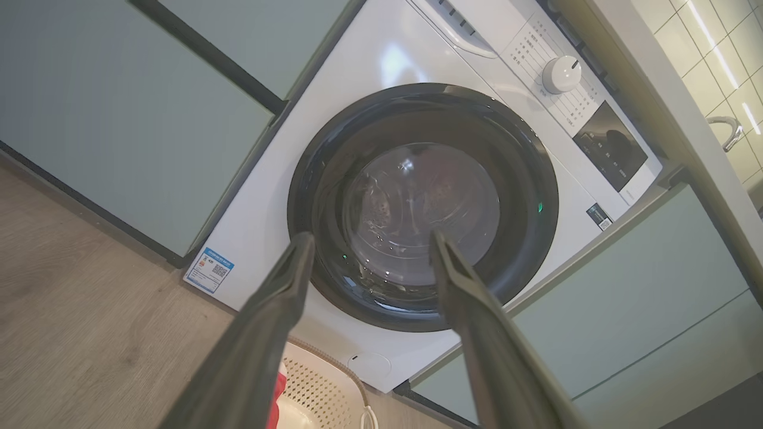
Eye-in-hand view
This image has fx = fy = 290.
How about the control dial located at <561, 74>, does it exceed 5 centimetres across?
yes
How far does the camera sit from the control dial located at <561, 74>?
Maybe 0.44 metres.
